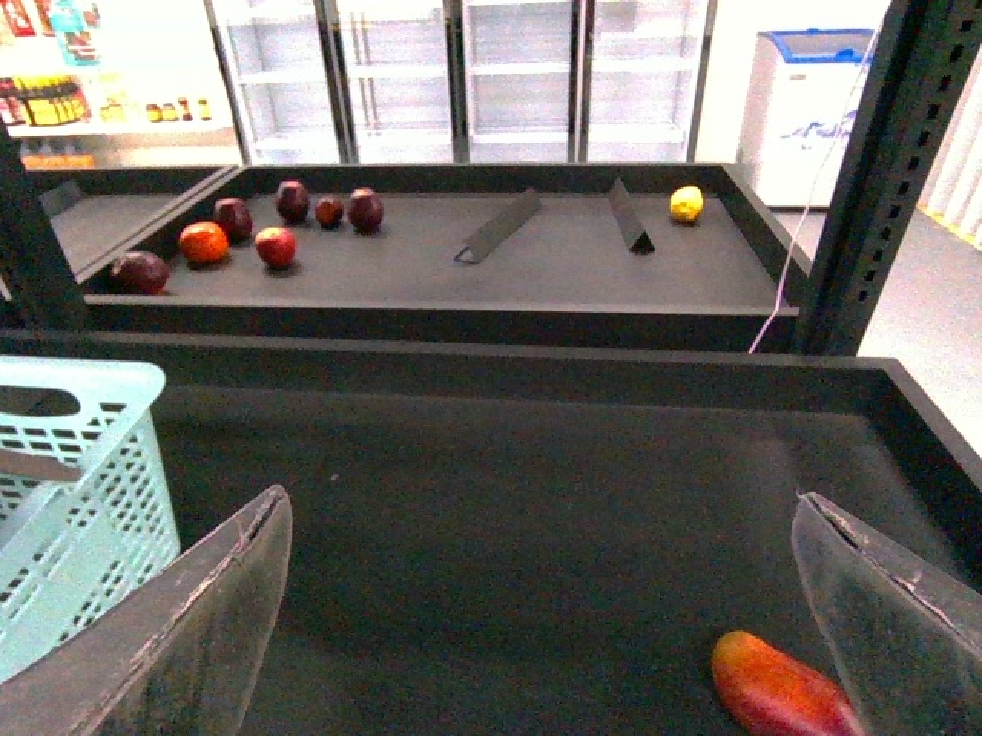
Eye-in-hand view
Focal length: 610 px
1. How far is it from the fingertips to the basket seen at (77,491)? Give it in millimetres. Answer in JSON.
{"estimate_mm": 426}
